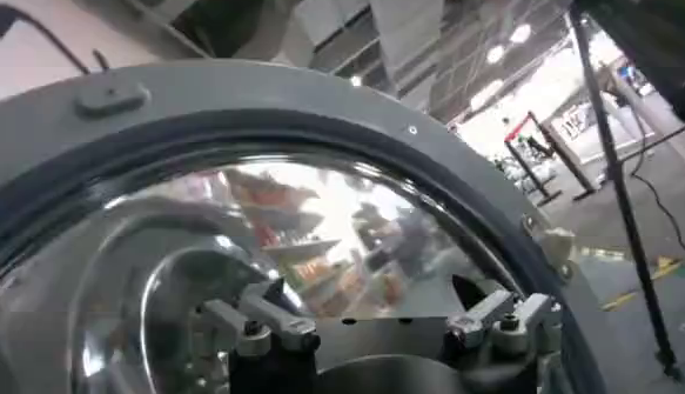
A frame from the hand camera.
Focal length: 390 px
Q1. Checking: how far is pixel x=611, y=271 from my camera right now?
A1. 1.75 m

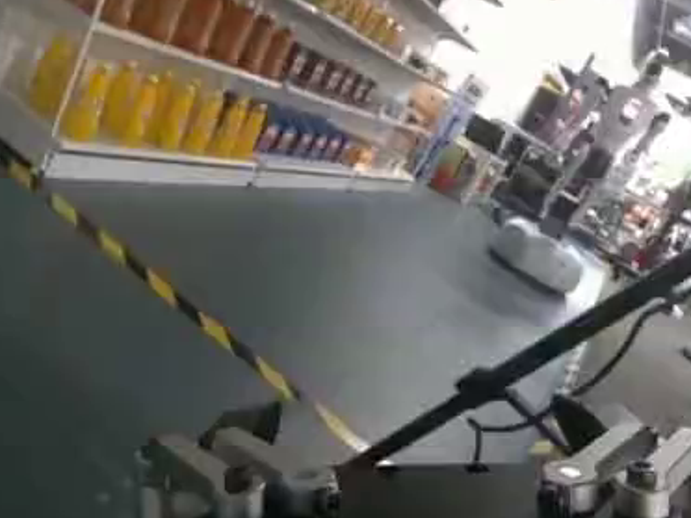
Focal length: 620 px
Q2. Checking: how far is pixel x=71, y=379 from my camera right now?
A2. 1.11 m

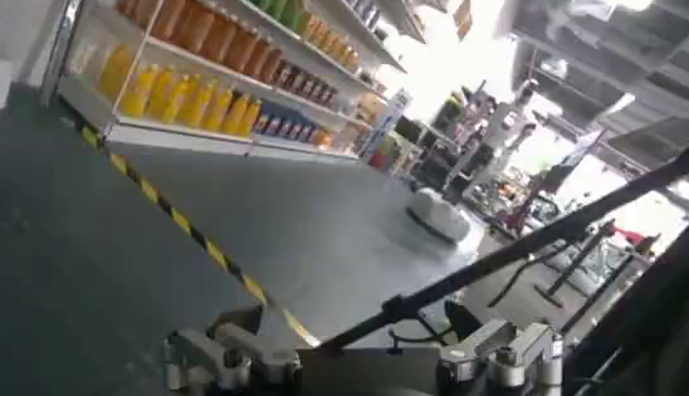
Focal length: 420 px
Q3. Checking: how far is the black rod seen at x=534, y=238 from my camera right now?
A3. 0.52 m

